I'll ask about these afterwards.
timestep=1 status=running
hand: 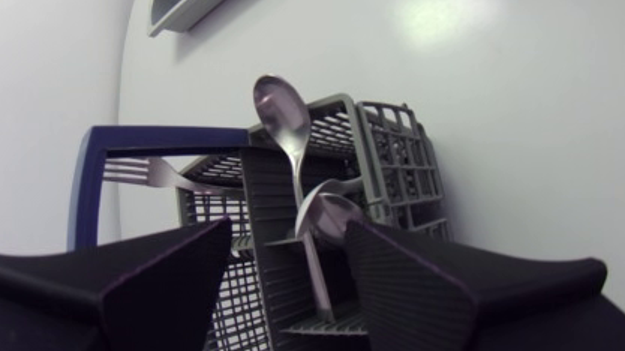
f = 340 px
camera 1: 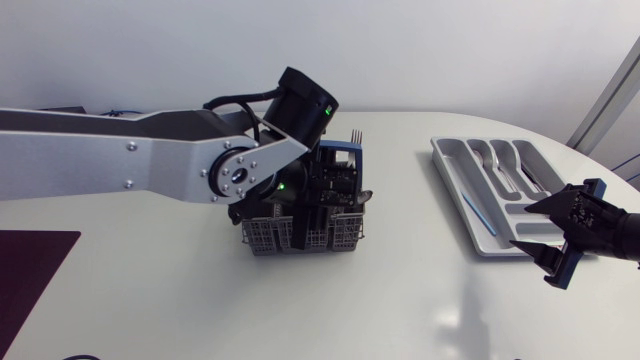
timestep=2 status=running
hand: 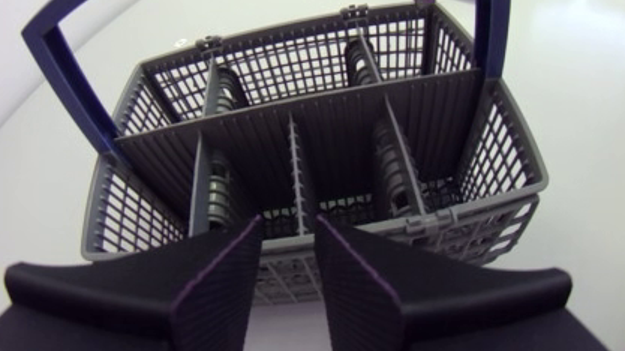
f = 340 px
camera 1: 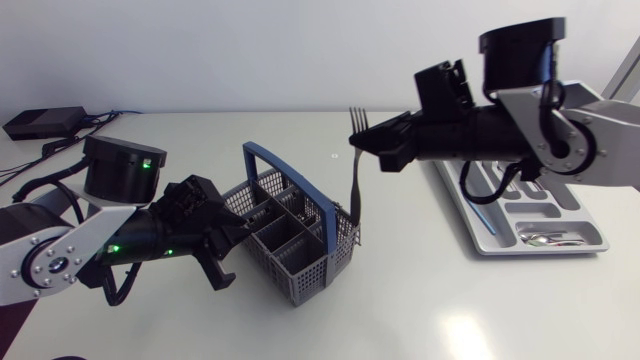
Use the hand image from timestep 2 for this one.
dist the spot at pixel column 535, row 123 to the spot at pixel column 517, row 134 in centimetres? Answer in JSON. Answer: {"answer_cm": 16.6}
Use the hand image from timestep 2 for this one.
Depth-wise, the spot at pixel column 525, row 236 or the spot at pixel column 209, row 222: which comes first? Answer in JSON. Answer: {"answer": "spot at pixel column 209, row 222"}
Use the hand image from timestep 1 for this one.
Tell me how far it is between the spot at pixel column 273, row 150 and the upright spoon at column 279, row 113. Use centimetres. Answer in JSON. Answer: {"answer_cm": 4.9}
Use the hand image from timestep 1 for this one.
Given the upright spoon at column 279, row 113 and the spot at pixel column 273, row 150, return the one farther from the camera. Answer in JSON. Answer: {"answer": "spot at pixel column 273, row 150"}
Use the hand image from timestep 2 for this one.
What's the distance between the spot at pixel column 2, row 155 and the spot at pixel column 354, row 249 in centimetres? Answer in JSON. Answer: {"answer_cm": 60.2}
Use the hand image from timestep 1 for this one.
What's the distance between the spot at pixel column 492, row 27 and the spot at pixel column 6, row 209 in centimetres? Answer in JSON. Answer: {"answer_cm": 72.4}
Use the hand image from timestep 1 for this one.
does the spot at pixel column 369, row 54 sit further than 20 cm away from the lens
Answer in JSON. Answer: {"answer": true}
